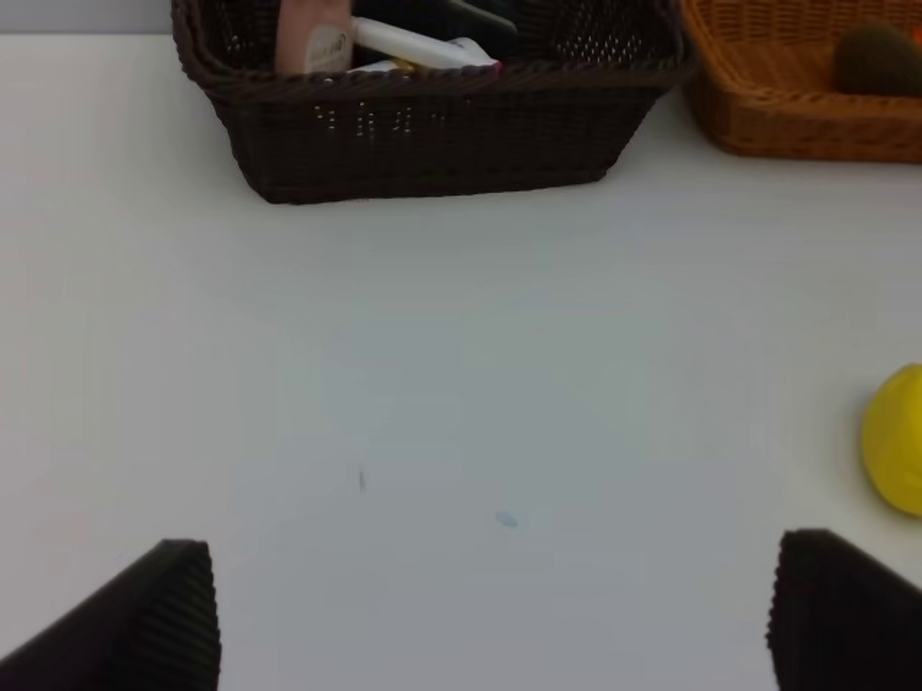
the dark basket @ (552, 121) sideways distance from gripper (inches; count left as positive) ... -2.0
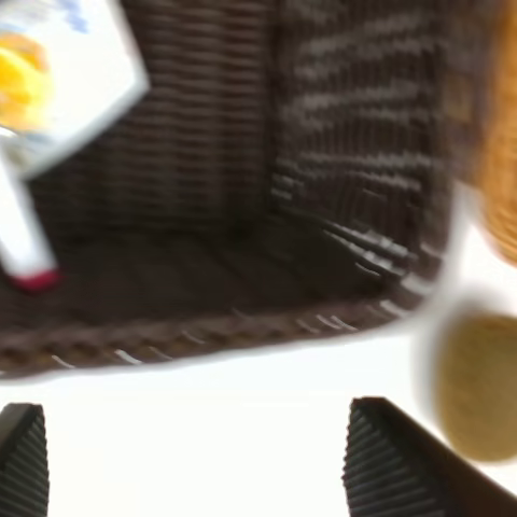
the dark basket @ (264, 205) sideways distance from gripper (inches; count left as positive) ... -1.3
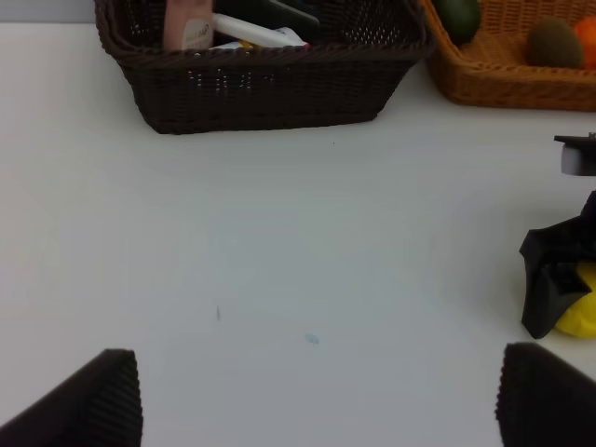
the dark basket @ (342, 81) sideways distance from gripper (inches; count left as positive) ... -1.4
